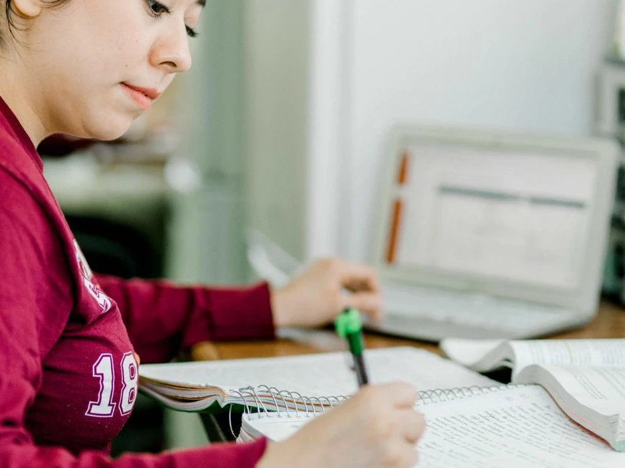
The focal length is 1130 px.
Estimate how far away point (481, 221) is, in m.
1.40
